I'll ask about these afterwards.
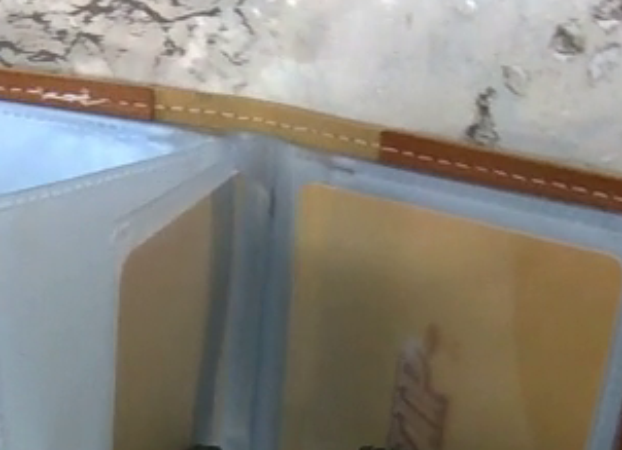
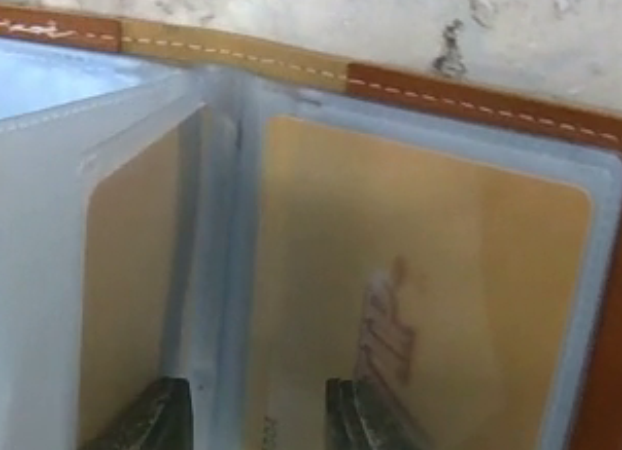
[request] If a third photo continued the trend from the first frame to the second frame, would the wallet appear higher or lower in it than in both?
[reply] Higher.
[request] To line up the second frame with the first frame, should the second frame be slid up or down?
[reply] Down.
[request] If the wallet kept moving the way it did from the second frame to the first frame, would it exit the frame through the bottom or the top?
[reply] The bottom.
